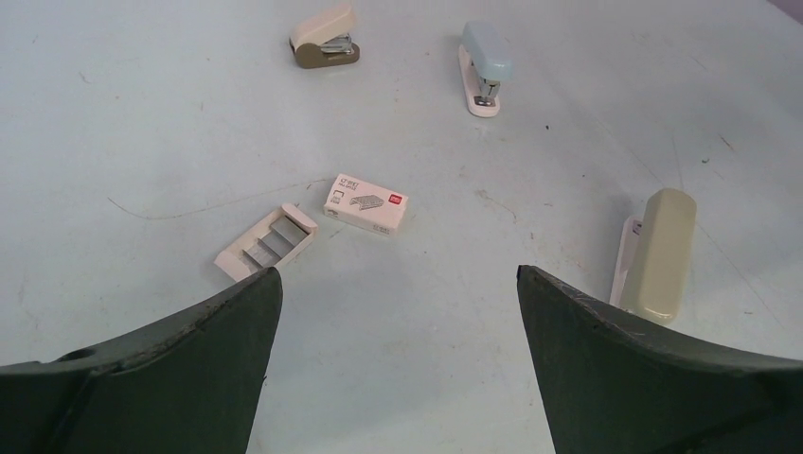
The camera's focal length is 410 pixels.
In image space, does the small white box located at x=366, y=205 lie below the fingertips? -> no
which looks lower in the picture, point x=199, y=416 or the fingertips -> point x=199, y=416
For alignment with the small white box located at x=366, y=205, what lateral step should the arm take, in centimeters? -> left 2.4 cm
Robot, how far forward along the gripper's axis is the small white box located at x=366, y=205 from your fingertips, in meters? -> 0.115 m
